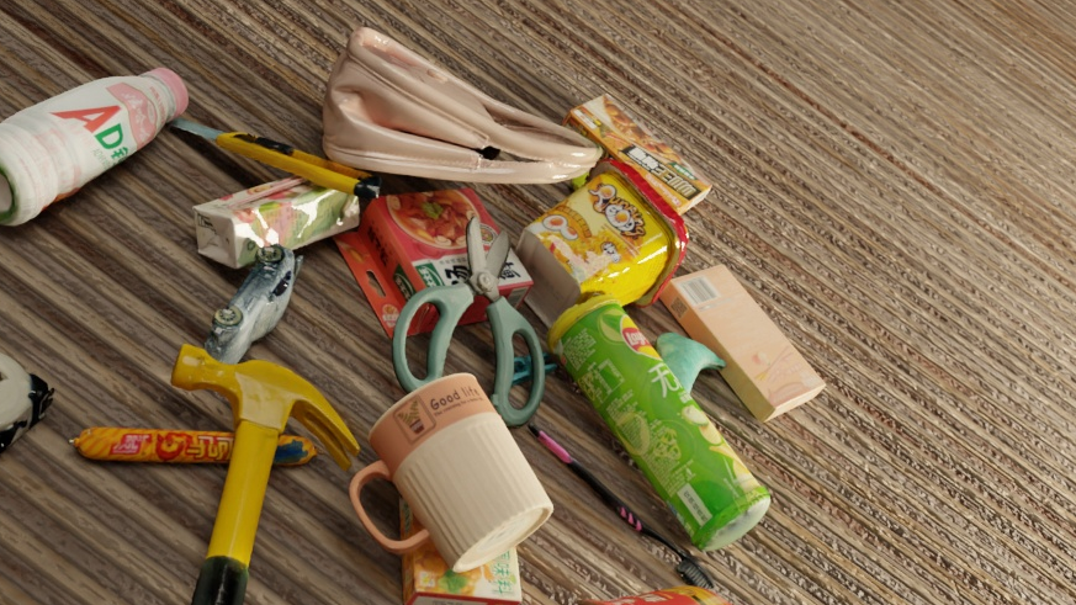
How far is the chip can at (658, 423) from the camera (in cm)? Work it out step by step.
Edge pixels: (572, 306), (743, 534)
Physical span parallel to the image plane ≈ 22.8 cm
Apparent span = sqrt((743 - 572)^2 + (534 - 306)^2) = 285 px
Focal length ≈ 1130 px
Depth = focal length * physical span / apparent span = 1130 * 22.8 / 285 = 90.4 cm
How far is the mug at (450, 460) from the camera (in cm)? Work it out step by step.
Edge pixels: (394, 403), (489, 562)
Physical span parallel to the image plane ≈ 12.1 cm
Apparent span = sqrt((489 - 394)^2 + (562 - 403)^2) = 185 px
Depth = focal length * physical span / apparent span = 1130 * 12.1 / 185 = 73.9 cm
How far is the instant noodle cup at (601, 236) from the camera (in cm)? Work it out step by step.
Edge pixels: (541, 321), (673, 214)
Physical span parallel to the image plane ≈ 14.7 cm
Apparent span = sqrt((673 - 541)^2 + (321 - 214)^2) = 170 px
Depth = focal length * physical span / apparent span = 1130 * 14.7 / 170 = 97.7 cm
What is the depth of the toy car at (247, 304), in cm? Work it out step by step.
Edge pixels: (293, 251), (217, 360)
Physical span parallel to the image plane ≈ 9.5 cm
Apparent span = sqrt((293 - 217)^2 + (360 - 251)^2) = 133 px
Depth = focal length * physical span / apparent span = 1130 * 9.5 / 133 = 80.7 cm
